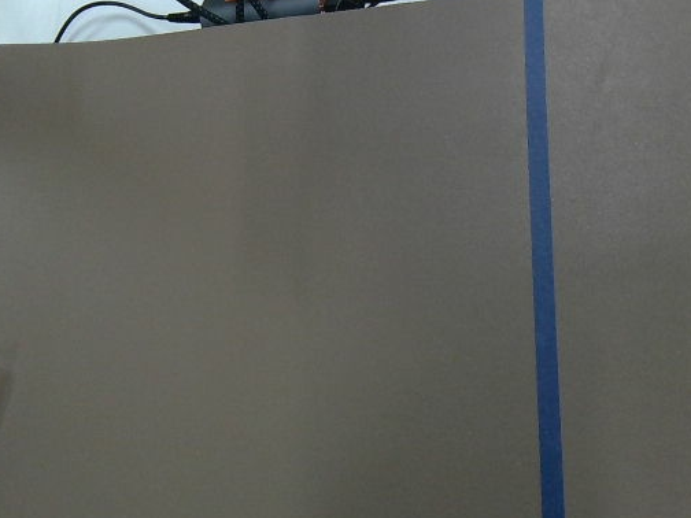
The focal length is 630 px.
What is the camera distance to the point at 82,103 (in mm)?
400

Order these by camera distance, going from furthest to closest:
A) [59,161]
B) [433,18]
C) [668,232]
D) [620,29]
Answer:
[59,161] > [433,18] > [620,29] > [668,232]

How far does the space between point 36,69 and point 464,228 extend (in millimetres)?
293

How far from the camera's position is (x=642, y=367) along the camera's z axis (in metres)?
0.29

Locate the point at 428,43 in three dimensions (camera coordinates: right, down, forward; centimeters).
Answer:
(4.6, -12.0, 34.9)

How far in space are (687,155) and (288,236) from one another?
20.7 centimetres

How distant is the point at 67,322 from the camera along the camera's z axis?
370 mm

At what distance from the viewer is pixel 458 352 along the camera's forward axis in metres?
0.31

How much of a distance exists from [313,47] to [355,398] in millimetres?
200

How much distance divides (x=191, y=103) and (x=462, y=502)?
26.7cm

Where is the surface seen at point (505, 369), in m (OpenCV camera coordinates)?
(0.077, 0.053, 0.302)

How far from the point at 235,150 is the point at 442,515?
0.734ft

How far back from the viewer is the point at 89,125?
395mm

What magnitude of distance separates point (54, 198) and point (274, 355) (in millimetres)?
174

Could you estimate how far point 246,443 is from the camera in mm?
328

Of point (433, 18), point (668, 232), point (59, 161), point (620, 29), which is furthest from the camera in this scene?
point (59, 161)

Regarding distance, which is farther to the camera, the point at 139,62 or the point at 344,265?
the point at 139,62

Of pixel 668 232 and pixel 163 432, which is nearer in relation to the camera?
pixel 668 232

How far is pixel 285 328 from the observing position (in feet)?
1.10

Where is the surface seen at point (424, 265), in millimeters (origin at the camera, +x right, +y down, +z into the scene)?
(41, 3, 323)

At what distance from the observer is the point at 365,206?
338mm

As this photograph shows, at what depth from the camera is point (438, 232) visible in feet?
1.07
